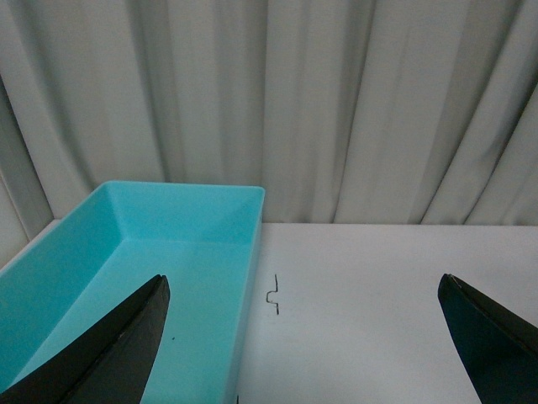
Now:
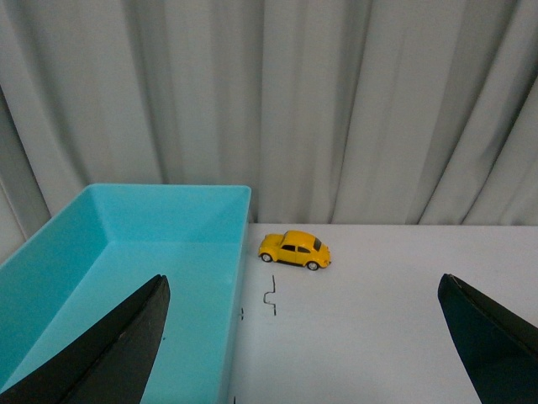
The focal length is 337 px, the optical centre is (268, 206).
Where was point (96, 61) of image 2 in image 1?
[101, 62]
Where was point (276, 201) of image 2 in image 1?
[279, 201]
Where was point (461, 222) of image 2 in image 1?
[464, 222]
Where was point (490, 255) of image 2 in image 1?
[491, 255]
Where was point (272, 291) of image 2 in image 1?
[275, 290]
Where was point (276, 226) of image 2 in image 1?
[279, 226]
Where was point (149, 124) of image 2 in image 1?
[153, 124]
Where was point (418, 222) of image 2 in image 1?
[420, 222]
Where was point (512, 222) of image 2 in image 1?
[514, 222]
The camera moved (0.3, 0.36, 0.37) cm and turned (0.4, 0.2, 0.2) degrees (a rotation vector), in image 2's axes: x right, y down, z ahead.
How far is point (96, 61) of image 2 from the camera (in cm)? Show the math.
Match in image 1: (101, 62)
Lens distortion: small
Corrected for the turn = (101, 62) rotated by (-0.4, -0.2, -0.2) degrees = (100, 65)
Parallax in x = 100 − 96 = 4 px, too small to triangulate
Depth ≈ 43.7 cm
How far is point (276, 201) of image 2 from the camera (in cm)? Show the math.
Match in image 1: (279, 201)
Lens distortion: small
Corrected for the turn = (279, 201) rotated by (-0.4, -0.2, -0.2) degrees = (278, 203)
Parallax in x = 278 − 276 = 2 px, too small to triangulate
Depth ≈ 56.5 cm
